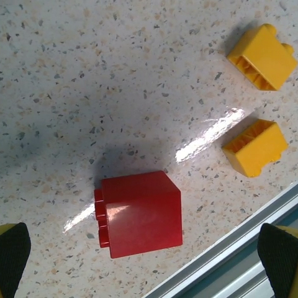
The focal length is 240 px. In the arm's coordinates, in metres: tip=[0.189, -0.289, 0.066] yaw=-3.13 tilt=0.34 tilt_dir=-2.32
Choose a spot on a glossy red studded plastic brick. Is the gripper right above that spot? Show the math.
Glossy red studded plastic brick: pixel (141, 214)
Spot straight below the gripper: (131, 206)
Offset right in the picture ≈ 0.005 m
Offset up in the picture ≈ -0.004 m
Picture right, in the arm's axes = (cos(yaw), sin(yaw)) = (cos(-3.13), sin(-3.13)) = (-1.000, -0.012)
Picture up, in the arm's axes = (-sin(yaw), cos(yaw)) = (0.012, -1.000)
Move = offset right × picture right + offset up × picture up = 0.005 × (-1.000, -0.012) + (-0.004) × (0.012, -1.000) = (-0.005, 0.004) m
New position = tip + move = (0.189, -0.289) + (-0.005, 0.004) = (0.184, -0.285) m
Distance to move = √((-0.005)² + 0.004²) = 0.006 m
Lined up (within 0.02 m)? 0.006 < 0.02, so yes
